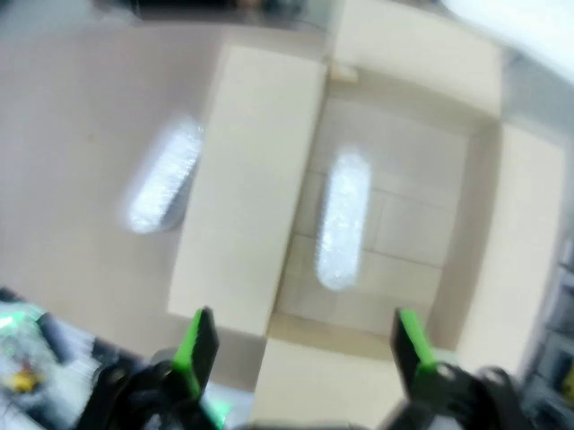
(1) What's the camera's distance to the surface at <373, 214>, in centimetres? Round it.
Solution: 47 cm
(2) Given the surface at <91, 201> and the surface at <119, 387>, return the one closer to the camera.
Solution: The surface at <119, 387>
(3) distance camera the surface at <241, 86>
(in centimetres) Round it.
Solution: 36 cm
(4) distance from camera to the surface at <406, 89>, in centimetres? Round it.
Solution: 38 cm
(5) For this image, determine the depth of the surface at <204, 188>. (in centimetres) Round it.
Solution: 36 cm
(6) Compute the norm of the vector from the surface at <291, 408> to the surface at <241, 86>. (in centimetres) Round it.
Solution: 40 cm
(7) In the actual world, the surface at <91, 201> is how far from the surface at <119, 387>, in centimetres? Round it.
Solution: 52 cm
